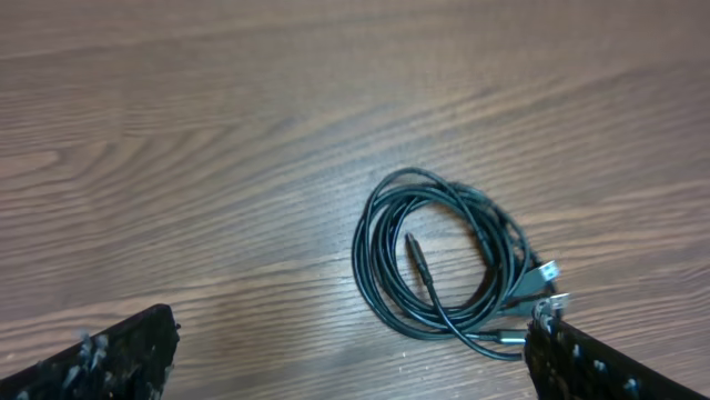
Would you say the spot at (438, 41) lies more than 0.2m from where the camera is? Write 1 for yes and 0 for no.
1
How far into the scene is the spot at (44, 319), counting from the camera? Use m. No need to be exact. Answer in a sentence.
In this image, the depth of the spot at (44, 319) is roughly 0.25m.
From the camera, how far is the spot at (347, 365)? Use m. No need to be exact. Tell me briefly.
Measured from the camera, the spot at (347, 365) is 0.26m away.
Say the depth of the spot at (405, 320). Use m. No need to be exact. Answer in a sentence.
In this image, the depth of the spot at (405, 320) is roughly 0.27m.
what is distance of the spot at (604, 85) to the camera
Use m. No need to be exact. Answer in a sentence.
The picture puts the spot at (604, 85) at a depth of 0.34m.
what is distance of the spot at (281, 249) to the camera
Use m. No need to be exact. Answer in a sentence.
Seen from the camera, the spot at (281, 249) lies at a depth of 0.28m.
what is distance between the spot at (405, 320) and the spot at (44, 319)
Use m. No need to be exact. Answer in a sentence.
The 3D distance between the spot at (405, 320) and the spot at (44, 319) comes to 0.26m.
